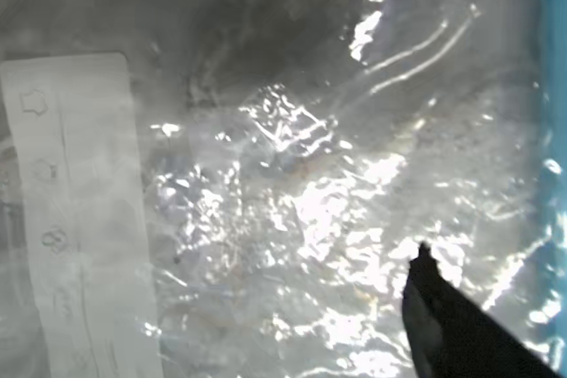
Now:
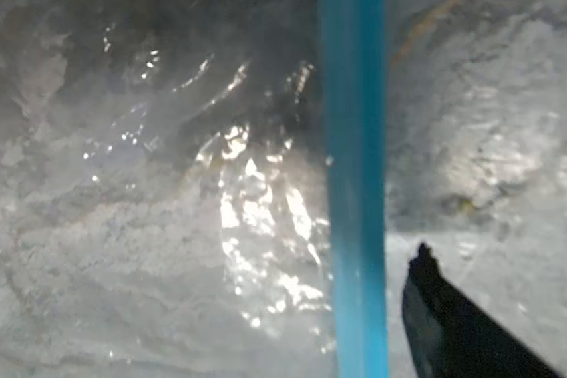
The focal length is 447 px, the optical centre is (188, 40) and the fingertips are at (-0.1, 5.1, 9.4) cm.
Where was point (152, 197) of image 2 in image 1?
[371, 150]
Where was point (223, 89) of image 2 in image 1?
[446, 51]
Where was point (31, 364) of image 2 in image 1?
[224, 325]
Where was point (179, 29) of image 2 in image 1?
[412, 1]
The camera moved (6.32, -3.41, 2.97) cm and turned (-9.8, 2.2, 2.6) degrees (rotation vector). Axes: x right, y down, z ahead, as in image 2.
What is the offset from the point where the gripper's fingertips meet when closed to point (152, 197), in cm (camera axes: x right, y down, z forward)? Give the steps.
Match in image 1: (371, 150)
Lens distortion: small
With the camera's turn undone = (371, 150) rotated by (9.8, -2.2, -2.6) degrees = (350, 63)
Shift in x = 350 − 152 = 198 px
Pixels from centre = 350 − 188 = 162 px
Depth = (focal length × move right − pixels from centre × move ahead) ÷ shift = (447 × 6.32 − 162 × 2.97) ÷ 198 = (2825.04 − 481.14) ÷ 198 = 2343.9 ÷ 198 = 11.8 cm
Right of the camera ≈ -1.0 cm
Down from the camera ≈ 3.9 cm
Offset = (right, down, depth) − fingertips = (-1.0, 3.9, 11.8) − (-0.1, 5.1, 9.4) = (-0.9, -1.2, 2.4) cm
If I closed now, would that point be between the fingertips? no
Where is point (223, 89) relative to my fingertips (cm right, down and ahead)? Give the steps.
Match in image 1: (446, 51)
Lens distortion: small
With the camera's turn undone = (446, 51) rotated by (9.8, -2.2, -2.6) degrees = (425, -37)
Shift in x = 425 − 223 = 202 px
Pixels from centre = 425 − 188 = 237 px
Depth = (focal length × move right − pixels from centre × move ahead) ÷ shift = (447 × 6.32 − 237 × 2.97) ÷ 202 = (2825.04 − 703.89) ÷ 202 = 2121.15 ÷ 202 = 10.5 cm
Right of the camera = (x − centre x) × depth ÷ focal length = (223 − 188) × 10.5 ÷ 447 = 0.8 cm
Down from the camera = (y − centre y) × depth ÷ focal length = (89 − 40) × 10.5 ÷ 447 = 1.2 cm
Offset = (right, down, depth) − fingertips = (0.8, 1.2, 10.5) − (-0.1, 5.1, 9.4) = (0.9, -3.9, 1.1) cm
If I closed now, would that point be between the fingertips? no
